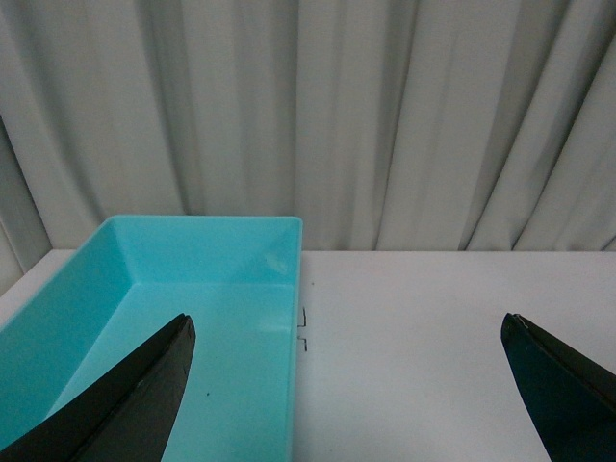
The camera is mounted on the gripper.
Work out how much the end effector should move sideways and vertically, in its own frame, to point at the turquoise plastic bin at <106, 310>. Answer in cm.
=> Shift 24.9 centimetres to the left and 23.5 centimetres down.
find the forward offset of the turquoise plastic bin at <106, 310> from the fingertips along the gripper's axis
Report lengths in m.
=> Something like 0.274 metres.
